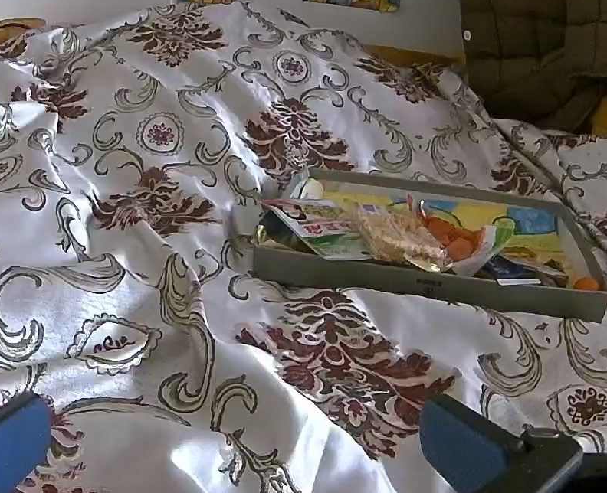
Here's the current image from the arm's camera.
Q: Depth estimate for the spot at x=509, y=399, please. Tell me briefly.
A: 40.2 cm, roughly.
Q: What's the z-distance of the spot at x=487, y=199 from the camera? Tell me briefly.
A: Close to 73.4 cm.
Q: Does the spot at x=63, y=20 lie farther from the camera than the spot at x=333, y=347? (yes/no)
A: Yes
Q: Compute the depth of the spot at x=328, y=89 in camera coordinates. Answer in a sentence.
A: Its depth is about 88.9 cm.
